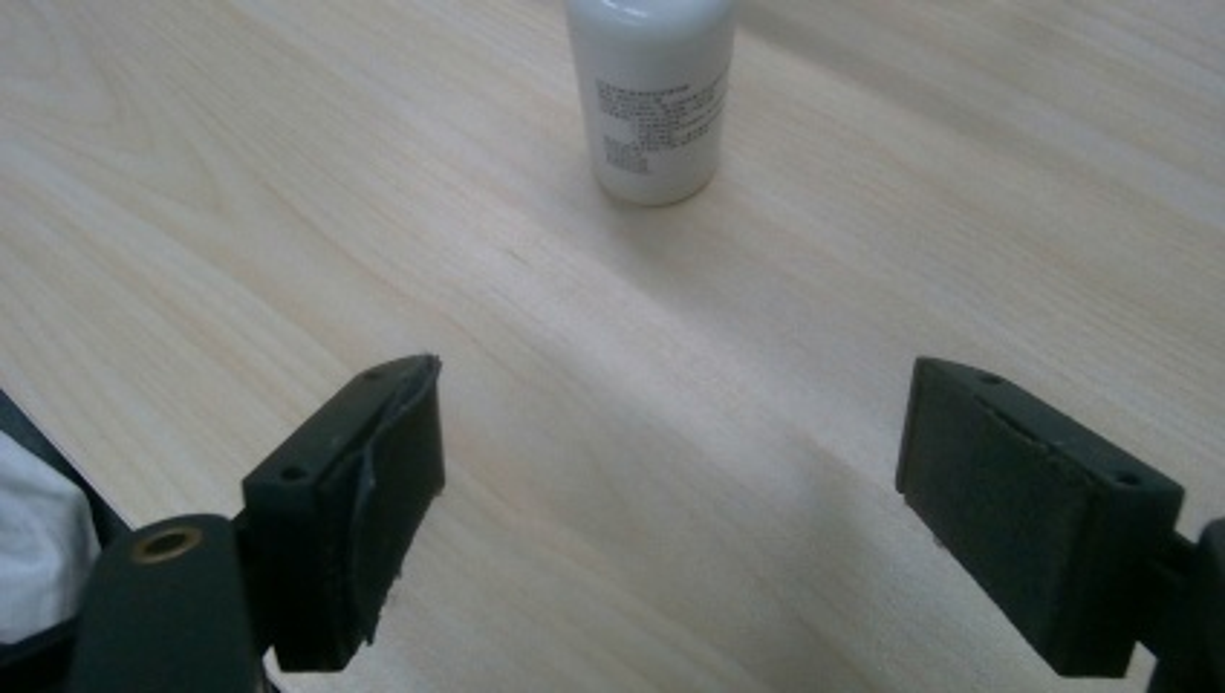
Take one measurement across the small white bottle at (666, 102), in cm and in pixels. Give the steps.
Actual size ~ 2.7 cm
Edge pixels: (582, 102), (723, 102)
Size in the image = 723 - 582 = 141 px
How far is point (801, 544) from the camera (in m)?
0.118
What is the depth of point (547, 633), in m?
0.116
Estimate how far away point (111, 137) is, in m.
0.167
